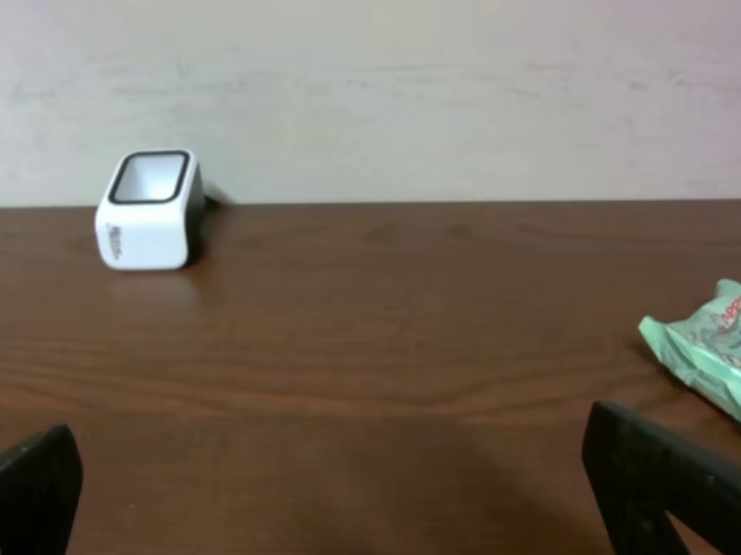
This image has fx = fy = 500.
The green packet at <734, 347> is located 0.34 meters from the end effector's fingertips.
The side of the gripper that the scanner at <150, 208> is on is the left.
Along the gripper's pointing direction, the scanner at <150, 208> lies ahead of the fingertips by 0.37 meters.
